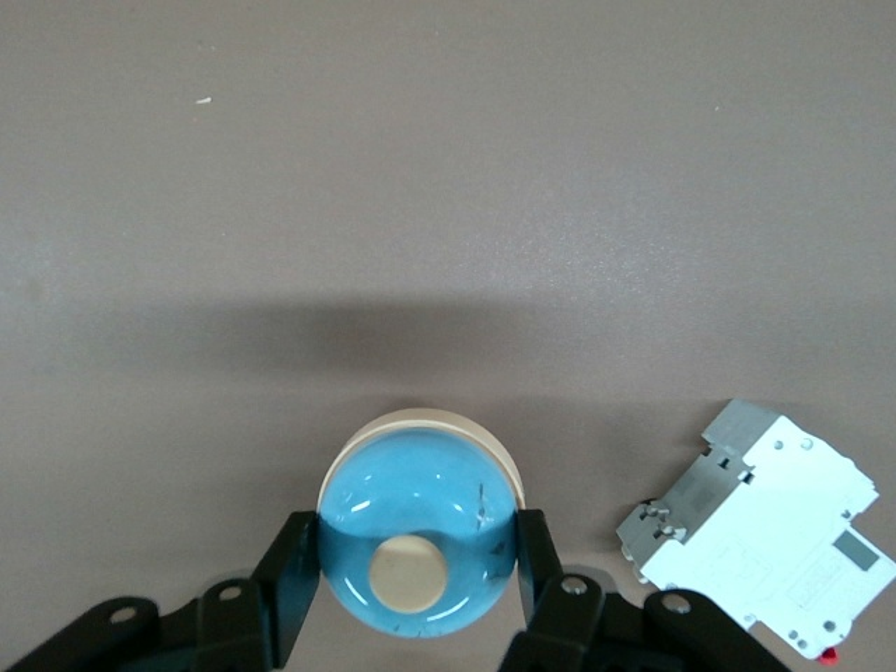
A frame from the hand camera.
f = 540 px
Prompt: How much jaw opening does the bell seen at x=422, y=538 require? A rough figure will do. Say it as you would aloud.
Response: Five centimetres.

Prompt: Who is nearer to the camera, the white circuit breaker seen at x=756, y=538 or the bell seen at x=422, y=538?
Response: The bell.

